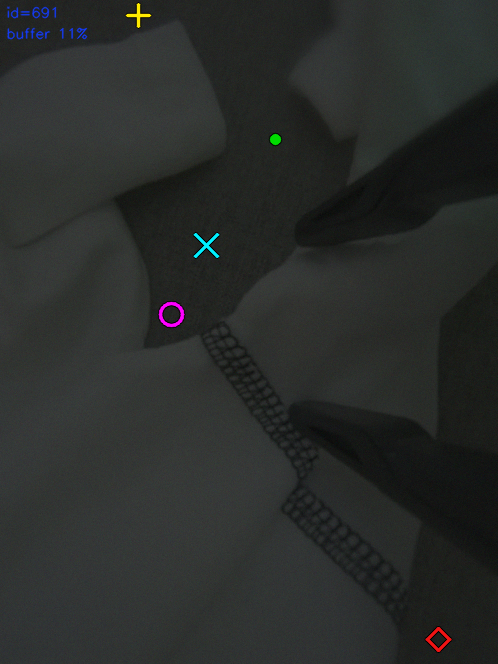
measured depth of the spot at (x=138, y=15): 14 centimeters
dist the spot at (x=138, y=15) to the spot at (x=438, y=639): 20 centimeters
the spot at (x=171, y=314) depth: 12 centimeters
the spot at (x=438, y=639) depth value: 10 centimeters
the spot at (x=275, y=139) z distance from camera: 12 centimeters
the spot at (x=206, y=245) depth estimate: 12 centimeters
